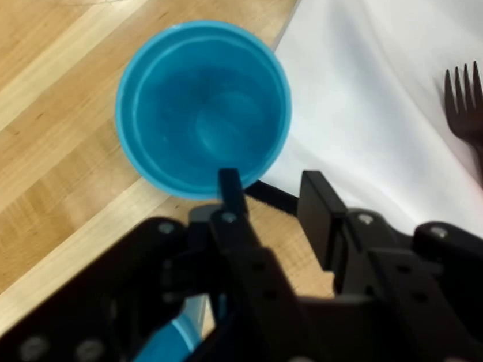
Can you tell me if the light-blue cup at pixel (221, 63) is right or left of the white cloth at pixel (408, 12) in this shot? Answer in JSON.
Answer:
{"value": "left"}
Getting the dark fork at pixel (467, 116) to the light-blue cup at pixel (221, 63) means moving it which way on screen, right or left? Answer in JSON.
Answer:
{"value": "left"}
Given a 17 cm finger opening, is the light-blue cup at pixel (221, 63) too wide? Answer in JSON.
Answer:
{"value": false}
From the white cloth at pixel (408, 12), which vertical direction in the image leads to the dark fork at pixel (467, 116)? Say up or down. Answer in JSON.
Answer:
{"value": "down"}
